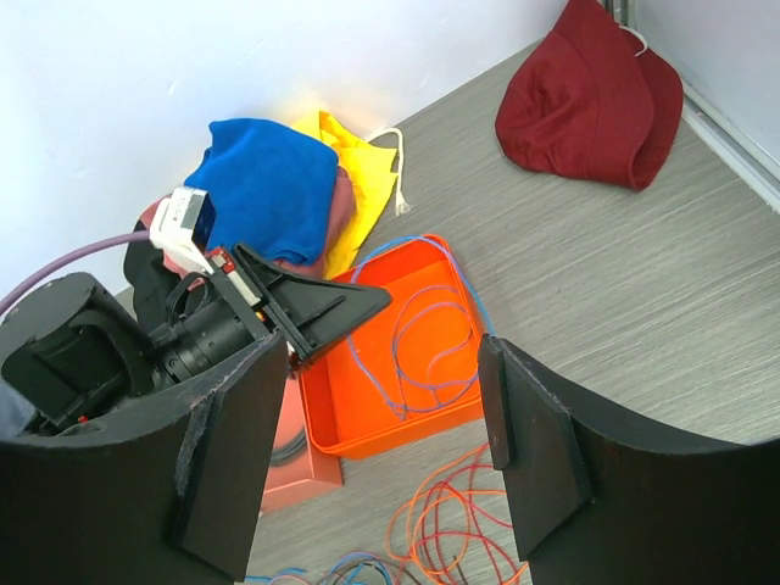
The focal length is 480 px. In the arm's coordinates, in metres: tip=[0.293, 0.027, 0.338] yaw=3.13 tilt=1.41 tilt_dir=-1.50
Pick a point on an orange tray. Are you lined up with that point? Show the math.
Orange tray: pixel (350, 419)
Going straight down, the gripper lands at: (558, 484)
Error right in the image ≈ -0.200 m
Error up in the image ≈ 0.075 m
Image right, in the arm's axes = (cos(yaw), sin(yaw)) = (cos(3.13), sin(3.13)) = (-1.000, 0.012)
Image up, in the arm's axes = (-sin(yaw), cos(yaw)) = (-0.012, -1.000)
Move = error right × image right + error up × image up = -0.200 × (-1.000, 0.012) + 0.075 × (-0.012, -1.000) = (0.199, -0.077) m
Goal = tip + move = (0.293, 0.027) + (0.199, -0.077) = (0.492, -0.050) m
Length of the move = √(0.199² + (-0.077)²) = 0.213 m
Lined up (within 0.02 m)? 0.213 ≥ 0.02, so no
